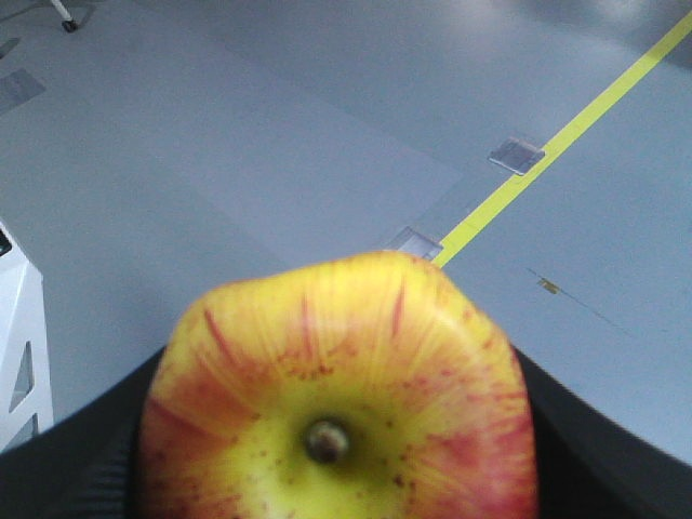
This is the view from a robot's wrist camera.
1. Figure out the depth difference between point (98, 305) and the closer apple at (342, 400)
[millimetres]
About 1302 mm
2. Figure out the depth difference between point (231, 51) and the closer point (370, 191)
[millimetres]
About 600 mm
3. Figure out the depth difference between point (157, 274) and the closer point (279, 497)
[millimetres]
About 1345 mm
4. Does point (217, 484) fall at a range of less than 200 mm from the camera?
Yes
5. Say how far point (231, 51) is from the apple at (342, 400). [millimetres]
About 2226 mm
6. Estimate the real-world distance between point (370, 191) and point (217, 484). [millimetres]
About 1453 mm
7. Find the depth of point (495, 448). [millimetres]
About 83 mm
